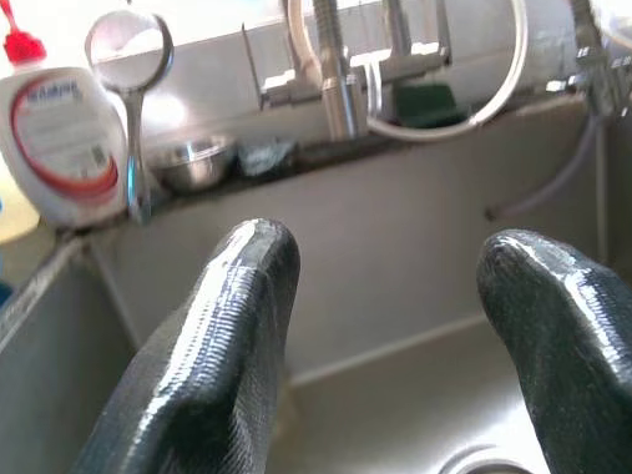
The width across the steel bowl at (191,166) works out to 0.074 m.
